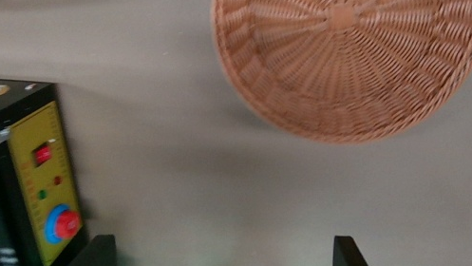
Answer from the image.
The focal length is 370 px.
For the TCP to aim directly at the basket @ (353, 13), the required in-plane correction is 129 mm right and 133 mm up.
Looking down the gripper's axis, the fingertips are behind the basket @ (353, 13) by 291 mm.
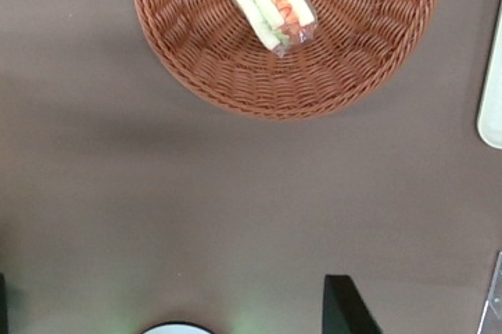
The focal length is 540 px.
Looking down the gripper's axis, the fingertips are behind the round reddish-brown wicker basket @ (178, 35) by 411 mm.
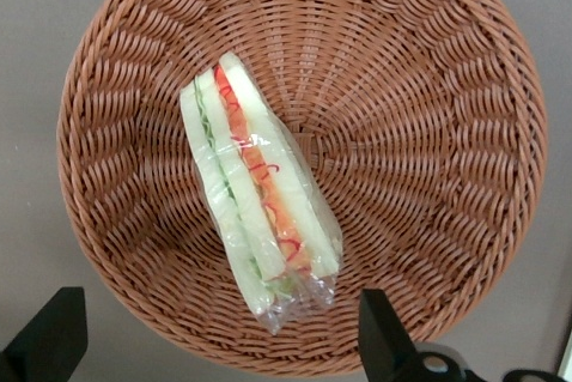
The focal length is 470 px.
Looking down the gripper's axis, the fingertips are behind the basket @ (413, 119) by 155 mm.
